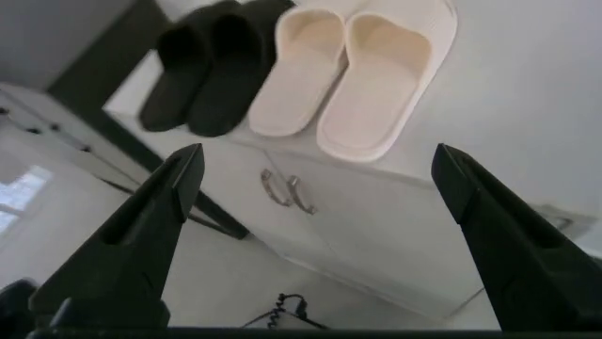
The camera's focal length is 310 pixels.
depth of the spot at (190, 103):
42.8 cm.
